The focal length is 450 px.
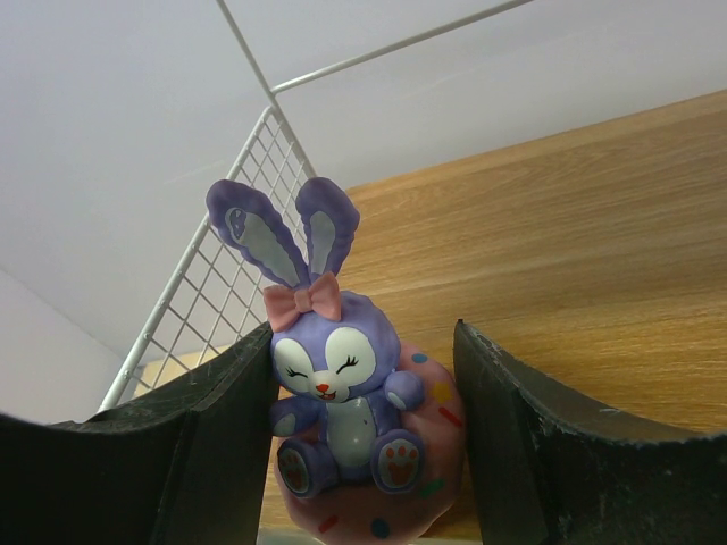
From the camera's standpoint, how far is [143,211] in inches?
17.47

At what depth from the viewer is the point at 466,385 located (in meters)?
0.123

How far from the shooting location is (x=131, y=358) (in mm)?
123

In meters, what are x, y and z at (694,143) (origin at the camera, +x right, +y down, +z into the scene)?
(0.138, -0.058, 0.189)

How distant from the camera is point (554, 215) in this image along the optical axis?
0.193 m

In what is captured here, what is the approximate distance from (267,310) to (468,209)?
0.136 m

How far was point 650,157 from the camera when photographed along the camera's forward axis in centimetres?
19.4

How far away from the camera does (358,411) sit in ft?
0.355

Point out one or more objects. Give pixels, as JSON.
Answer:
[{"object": "pink-ring bunny", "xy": [341, 397]}]

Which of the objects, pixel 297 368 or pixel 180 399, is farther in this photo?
pixel 297 368

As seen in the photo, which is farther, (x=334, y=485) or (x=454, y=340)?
(x=454, y=340)

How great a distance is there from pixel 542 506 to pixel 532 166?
0.609 ft

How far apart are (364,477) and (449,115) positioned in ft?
1.075

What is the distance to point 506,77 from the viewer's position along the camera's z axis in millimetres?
346

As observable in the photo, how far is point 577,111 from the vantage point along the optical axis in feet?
1.180

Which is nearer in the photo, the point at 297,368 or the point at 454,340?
the point at 297,368

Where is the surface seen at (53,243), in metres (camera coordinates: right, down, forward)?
(-0.348, -0.039, 0.482)

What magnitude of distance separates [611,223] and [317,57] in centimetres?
25.0
